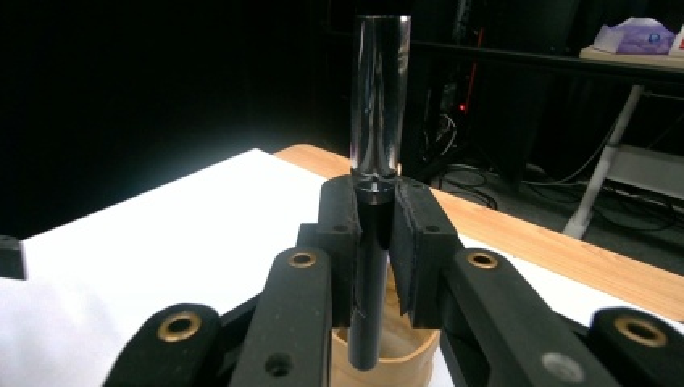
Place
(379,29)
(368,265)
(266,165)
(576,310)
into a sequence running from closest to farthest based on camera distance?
(379,29), (368,265), (576,310), (266,165)

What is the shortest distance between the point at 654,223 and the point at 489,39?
44.43 inches

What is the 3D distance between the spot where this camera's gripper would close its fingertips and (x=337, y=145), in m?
1.501

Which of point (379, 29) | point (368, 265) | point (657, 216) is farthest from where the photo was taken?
point (657, 216)

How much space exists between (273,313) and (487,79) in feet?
6.257

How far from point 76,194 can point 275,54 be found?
2.625 feet

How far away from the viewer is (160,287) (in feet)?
1.009

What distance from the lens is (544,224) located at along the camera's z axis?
61.65 inches

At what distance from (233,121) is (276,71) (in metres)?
0.266

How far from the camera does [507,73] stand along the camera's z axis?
1.566 metres

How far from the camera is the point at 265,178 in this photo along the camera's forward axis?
47.9 centimetres

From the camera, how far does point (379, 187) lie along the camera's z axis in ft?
0.306

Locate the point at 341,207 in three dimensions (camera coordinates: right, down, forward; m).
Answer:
(0.000, 0.003, 0.085)

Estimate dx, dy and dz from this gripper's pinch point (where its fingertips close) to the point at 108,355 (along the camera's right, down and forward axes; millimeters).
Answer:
(-177, 111, 139)

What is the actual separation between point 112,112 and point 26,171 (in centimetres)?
24.4

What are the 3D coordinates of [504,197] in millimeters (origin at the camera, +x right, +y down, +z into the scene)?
(819, 21, 1760)

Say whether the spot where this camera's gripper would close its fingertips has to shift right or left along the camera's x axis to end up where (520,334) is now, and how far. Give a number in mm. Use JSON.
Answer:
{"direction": "right", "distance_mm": 17}

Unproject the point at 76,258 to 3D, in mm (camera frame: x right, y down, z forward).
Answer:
(-259, 64, 340)

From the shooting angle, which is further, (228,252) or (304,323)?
(228,252)

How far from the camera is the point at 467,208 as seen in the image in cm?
44.3

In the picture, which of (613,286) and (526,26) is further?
(526,26)

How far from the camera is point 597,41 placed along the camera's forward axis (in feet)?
3.122

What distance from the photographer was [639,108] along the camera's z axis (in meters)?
1.290

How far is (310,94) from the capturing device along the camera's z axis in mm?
1430

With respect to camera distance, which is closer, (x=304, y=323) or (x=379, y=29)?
(x=304, y=323)

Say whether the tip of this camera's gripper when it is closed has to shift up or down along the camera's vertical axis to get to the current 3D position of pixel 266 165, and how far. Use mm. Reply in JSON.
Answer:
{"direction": "up", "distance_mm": 47}

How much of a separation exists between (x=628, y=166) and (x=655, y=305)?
131.5 cm
